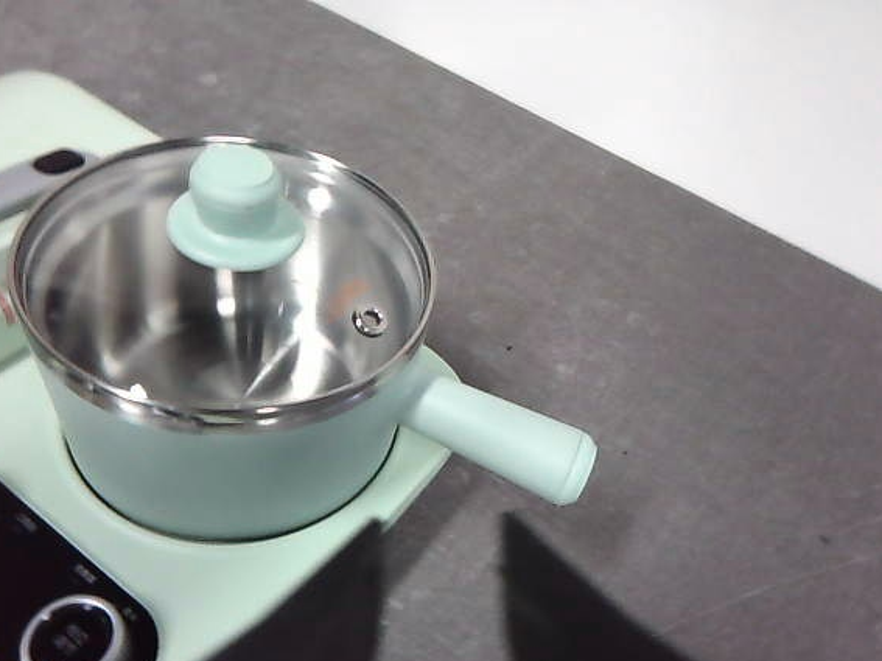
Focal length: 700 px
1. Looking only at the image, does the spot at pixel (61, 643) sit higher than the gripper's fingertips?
no
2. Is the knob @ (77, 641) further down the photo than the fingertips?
yes
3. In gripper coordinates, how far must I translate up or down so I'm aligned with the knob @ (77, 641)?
down: 0.103 metres
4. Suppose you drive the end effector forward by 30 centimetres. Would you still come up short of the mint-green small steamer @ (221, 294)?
no
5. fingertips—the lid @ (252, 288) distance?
0.167 metres
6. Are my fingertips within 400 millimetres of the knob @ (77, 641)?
yes
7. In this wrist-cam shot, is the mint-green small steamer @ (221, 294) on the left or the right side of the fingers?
left
